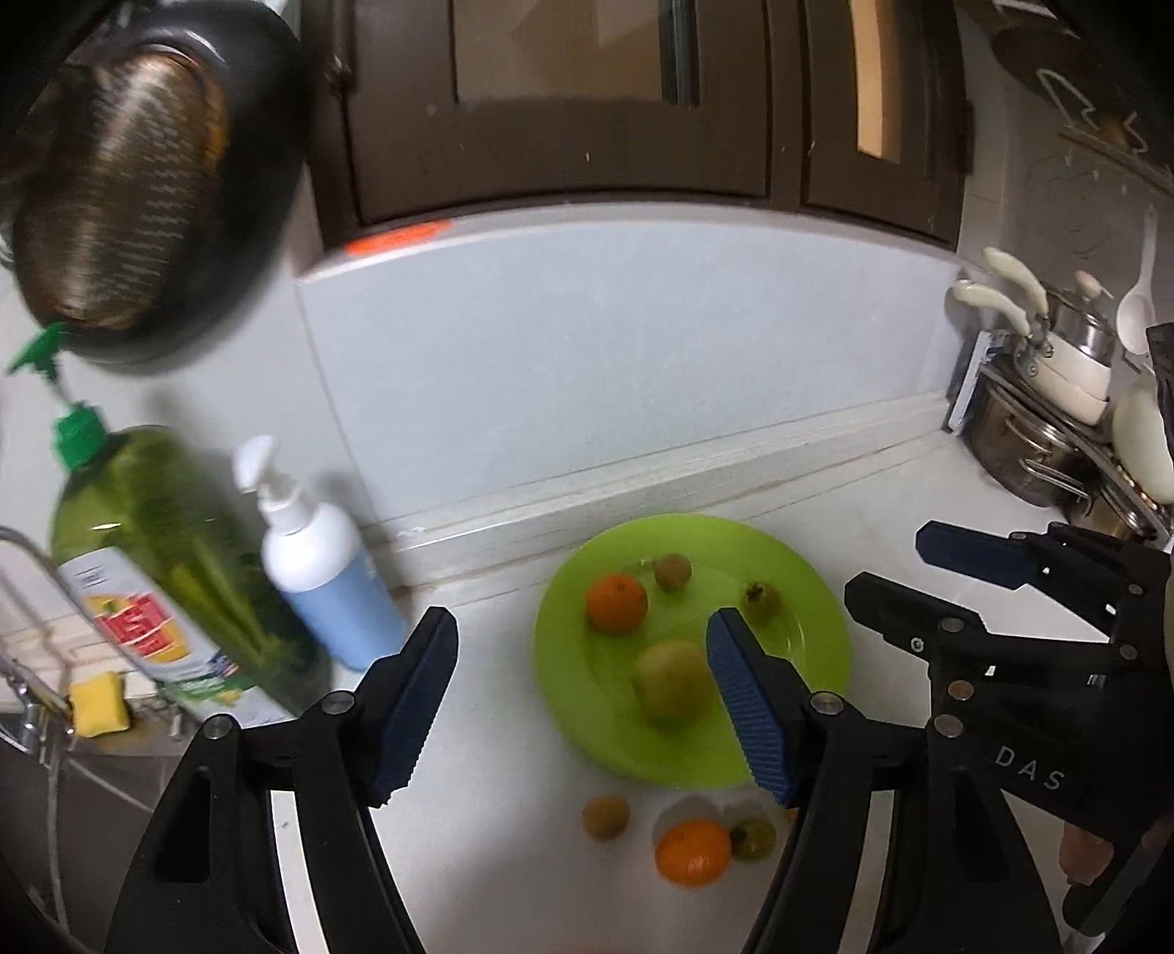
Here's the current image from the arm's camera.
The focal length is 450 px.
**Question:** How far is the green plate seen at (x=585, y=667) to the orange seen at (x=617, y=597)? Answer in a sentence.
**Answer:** The actual distance between the green plate seen at (x=585, y=667) and the orange seen at (x=617, y=597) is close to 5.1 cm.

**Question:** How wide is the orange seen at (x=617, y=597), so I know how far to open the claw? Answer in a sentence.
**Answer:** The true width of the orange seen at (x=617, y=597) is 4.1 cm.

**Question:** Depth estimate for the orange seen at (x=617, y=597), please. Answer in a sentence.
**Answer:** The camera sees the orange seen at (x=617, y=597) at a depth of 29.4 cm.

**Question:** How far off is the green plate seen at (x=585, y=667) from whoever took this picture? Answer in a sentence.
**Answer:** The z-distance from the camera to the green plate seen at (x=585, y=667) is 28.3 cm.

